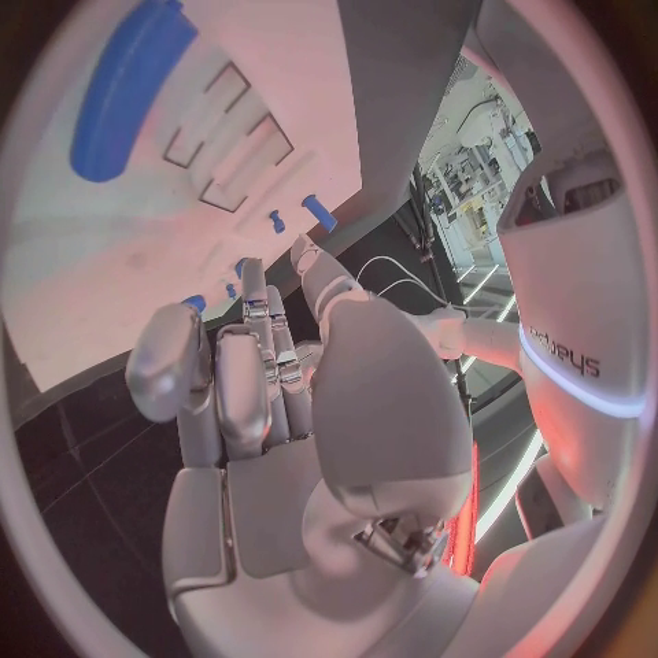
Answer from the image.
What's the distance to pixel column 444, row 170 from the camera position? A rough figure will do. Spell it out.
two hundred fifty-three centimetres
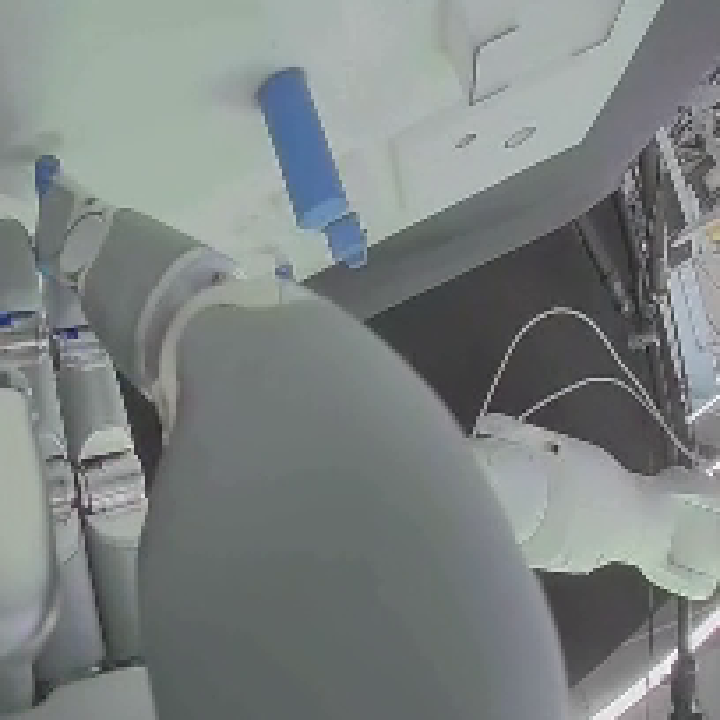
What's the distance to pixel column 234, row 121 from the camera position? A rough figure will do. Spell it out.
seventeen centimetres
